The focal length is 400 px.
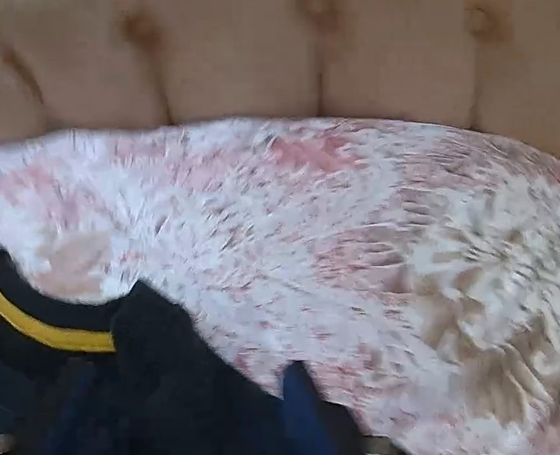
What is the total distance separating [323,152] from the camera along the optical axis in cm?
27.6

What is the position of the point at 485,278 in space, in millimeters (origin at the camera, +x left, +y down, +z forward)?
(-115, 25, 199)

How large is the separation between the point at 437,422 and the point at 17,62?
40.1cm

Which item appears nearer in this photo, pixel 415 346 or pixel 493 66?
pixel 415 346

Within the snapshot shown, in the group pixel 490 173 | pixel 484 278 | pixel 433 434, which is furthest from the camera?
pixel 490 173

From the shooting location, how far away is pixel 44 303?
190mm

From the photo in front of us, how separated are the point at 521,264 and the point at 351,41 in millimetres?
203

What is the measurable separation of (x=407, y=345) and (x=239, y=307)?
0.275 ft

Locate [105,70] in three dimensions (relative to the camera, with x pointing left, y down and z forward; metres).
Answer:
(0.134, -0.131, 0.287)

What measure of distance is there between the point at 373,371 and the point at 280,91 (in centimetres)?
23.6

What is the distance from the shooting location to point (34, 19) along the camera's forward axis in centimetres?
24.8

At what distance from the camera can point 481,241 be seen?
216 millimetres

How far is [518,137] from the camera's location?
31.4 cm

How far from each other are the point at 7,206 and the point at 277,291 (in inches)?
8.35

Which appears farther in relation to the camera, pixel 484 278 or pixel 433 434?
pixel 484 278

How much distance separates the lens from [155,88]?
1.011ft

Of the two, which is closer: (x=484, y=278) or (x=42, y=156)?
(x=484, y=278)

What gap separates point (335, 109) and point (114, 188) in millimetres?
194

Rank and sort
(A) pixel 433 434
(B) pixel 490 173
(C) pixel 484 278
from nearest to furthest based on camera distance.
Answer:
(A) pixel 433 434, (C) pixel 484 278, (B) pixel 490 173

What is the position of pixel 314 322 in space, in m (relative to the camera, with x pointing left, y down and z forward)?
(-0.017, 0.044, 0.187)

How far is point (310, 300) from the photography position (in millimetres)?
194

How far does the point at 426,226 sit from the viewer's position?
225mm

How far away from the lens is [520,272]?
20.1 cm
